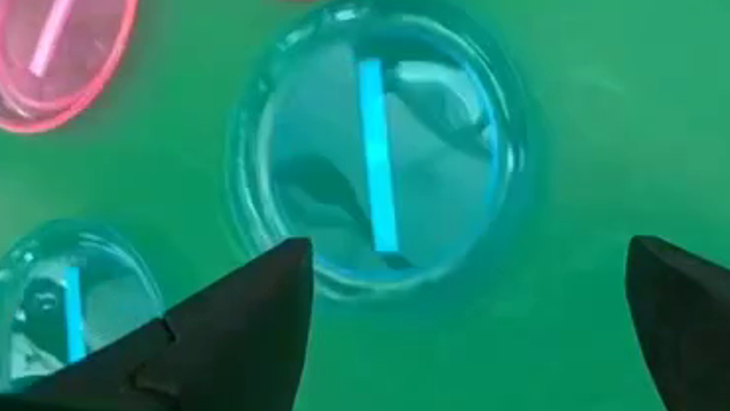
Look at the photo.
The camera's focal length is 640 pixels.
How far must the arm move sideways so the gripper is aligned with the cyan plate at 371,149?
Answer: left by 0.027 meters
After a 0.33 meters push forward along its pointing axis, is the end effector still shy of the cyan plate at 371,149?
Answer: nope
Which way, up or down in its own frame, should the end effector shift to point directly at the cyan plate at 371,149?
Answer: down
